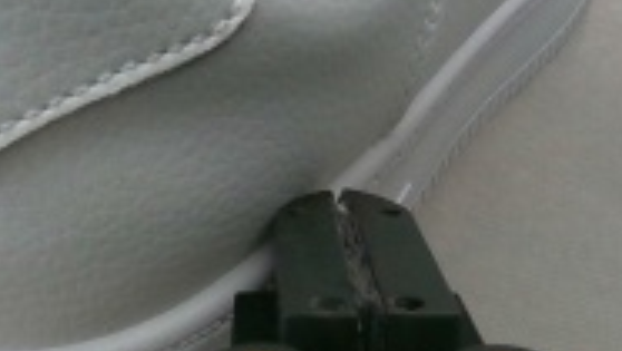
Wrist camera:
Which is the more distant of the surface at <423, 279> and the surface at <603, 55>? surface at <603, 55>
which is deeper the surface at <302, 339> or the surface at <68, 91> surface at <68, 91>
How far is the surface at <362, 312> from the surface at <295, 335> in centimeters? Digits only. 0.8
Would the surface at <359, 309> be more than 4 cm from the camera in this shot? Yep
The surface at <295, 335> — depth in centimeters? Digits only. 7.8
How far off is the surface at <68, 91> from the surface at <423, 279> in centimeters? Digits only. 5.4
